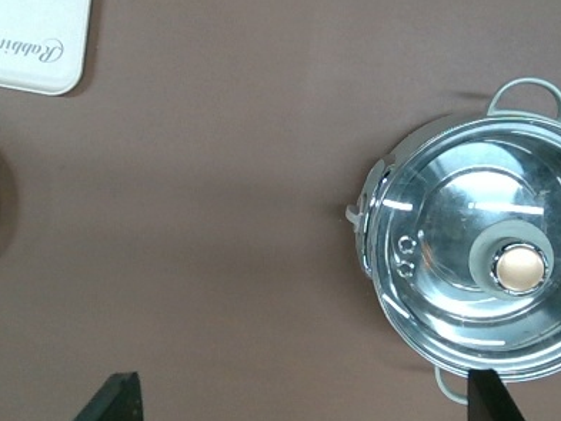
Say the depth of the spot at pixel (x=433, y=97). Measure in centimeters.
58.2 cm.

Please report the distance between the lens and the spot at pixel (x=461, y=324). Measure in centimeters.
54.2 cm.

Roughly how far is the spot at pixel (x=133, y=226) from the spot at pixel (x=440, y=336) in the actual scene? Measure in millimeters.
365 mm.

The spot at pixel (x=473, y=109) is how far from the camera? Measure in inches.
22.7 in.

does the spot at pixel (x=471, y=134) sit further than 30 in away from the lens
No.

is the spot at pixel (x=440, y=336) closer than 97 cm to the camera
Yes.

